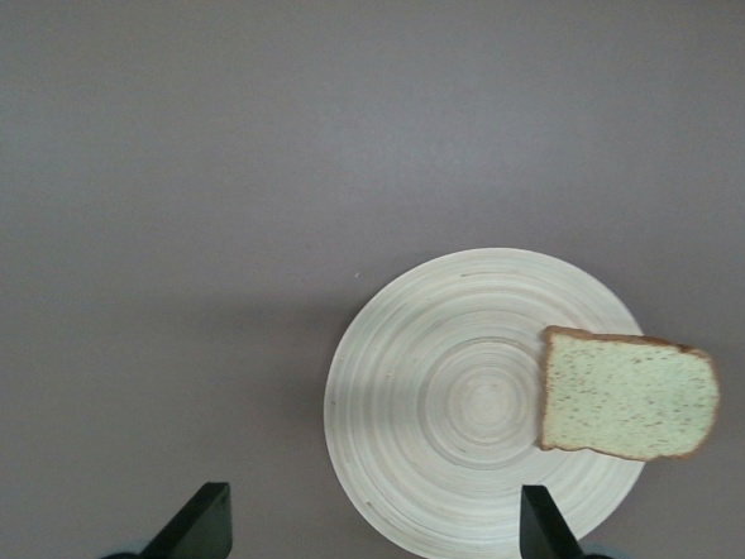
Question: Suppose you drive the end effector forward by 100 millimeters. Would you still come up short of the plate at (455, 405)?
Answer: Yes

Question: What's the horizontal offset of the plate at (455, 405) from the tool tip in this view? (in mm) Tell me briefly.
Answer: Best guess: 54 millimeters right.

